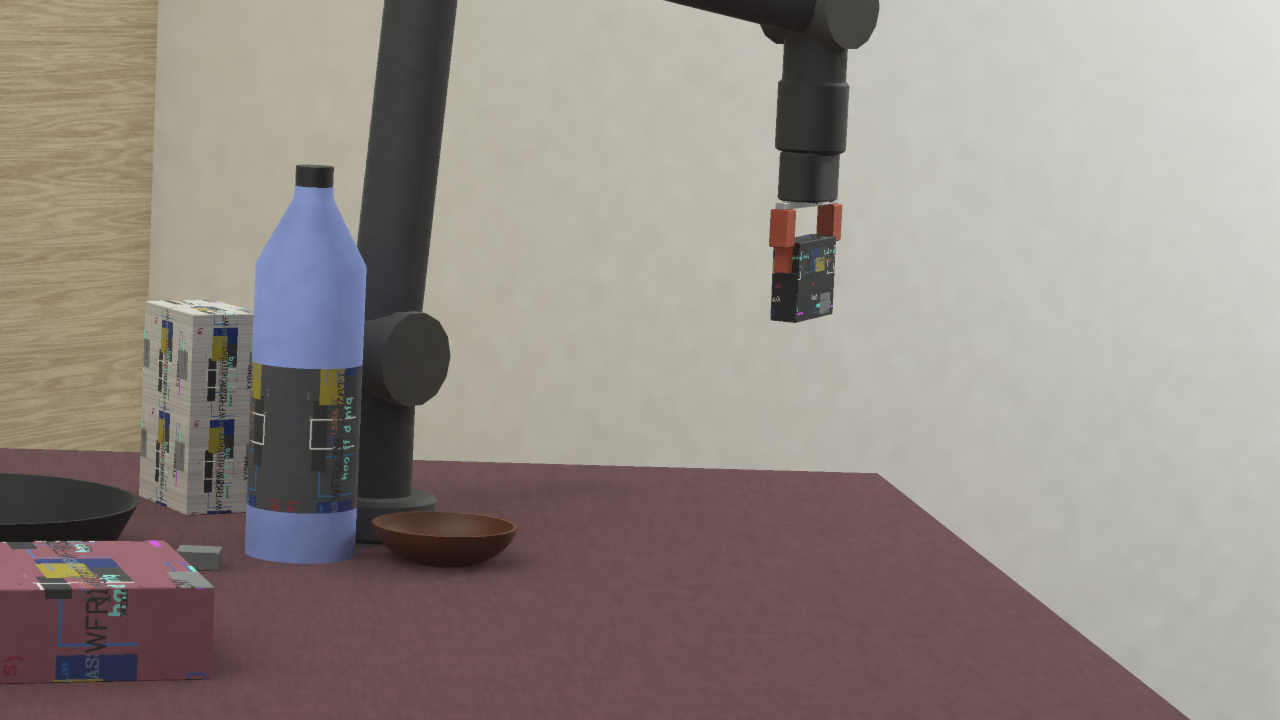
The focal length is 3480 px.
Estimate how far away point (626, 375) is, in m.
5.668
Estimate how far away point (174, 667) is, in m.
2.304
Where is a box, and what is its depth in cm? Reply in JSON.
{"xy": [805, 281], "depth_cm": 323.3}
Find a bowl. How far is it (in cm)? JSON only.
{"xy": [444, 537], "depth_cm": 272.1}
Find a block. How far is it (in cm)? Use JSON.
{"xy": [202, 556], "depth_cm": 269.1}
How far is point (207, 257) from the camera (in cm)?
620.1
